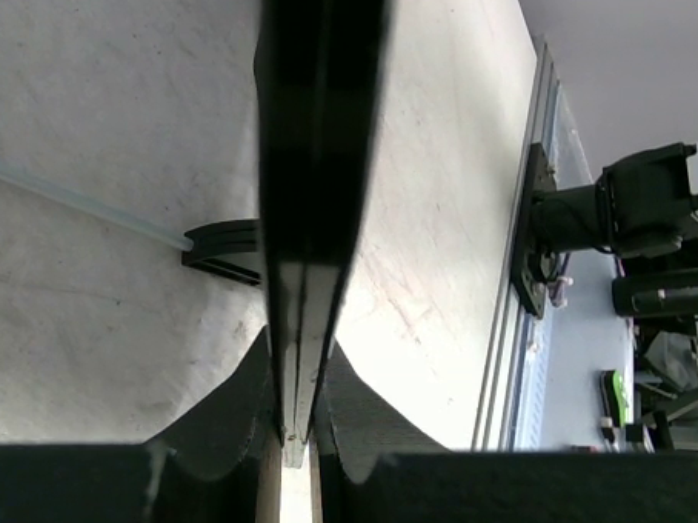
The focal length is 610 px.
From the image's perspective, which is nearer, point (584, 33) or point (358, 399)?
point (358, 399)

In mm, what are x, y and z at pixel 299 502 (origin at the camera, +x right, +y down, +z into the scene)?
(-22, 105, 261)

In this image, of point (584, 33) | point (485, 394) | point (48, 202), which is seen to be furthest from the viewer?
point (584, 33)

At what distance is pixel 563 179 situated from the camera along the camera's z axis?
77.2 cm

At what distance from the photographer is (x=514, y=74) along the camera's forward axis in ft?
2.09

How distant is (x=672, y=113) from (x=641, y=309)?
0.29 metres

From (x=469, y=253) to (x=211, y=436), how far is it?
408 millimetres

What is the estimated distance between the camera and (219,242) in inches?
8.57

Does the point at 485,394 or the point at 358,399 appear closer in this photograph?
the point at 358,399

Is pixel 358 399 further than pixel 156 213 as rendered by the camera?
No

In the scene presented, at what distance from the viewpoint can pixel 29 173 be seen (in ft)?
0.56

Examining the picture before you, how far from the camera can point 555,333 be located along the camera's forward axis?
65.1 cm

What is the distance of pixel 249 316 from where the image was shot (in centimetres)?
24.8

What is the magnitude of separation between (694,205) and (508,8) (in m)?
0.28

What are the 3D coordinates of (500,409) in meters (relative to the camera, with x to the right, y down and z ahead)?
(0.120, 0.118, 0.487)

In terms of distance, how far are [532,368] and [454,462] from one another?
1.854 feet

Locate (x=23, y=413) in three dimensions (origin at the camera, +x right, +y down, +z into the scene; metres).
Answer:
(-0.091, 0.042, 0.161)

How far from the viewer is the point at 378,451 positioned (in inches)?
2.94

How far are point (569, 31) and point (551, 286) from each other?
0.35 m

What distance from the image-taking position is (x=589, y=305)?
2.635ft

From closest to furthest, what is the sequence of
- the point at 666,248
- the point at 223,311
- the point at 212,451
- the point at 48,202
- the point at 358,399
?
1. the point at 212,451
2. the point at 358,399
3. the point at 48,202
4. the point at 223,311
5. the point at 666,248

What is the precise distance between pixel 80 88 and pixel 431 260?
267mm

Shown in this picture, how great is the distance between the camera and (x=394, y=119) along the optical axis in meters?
0.38
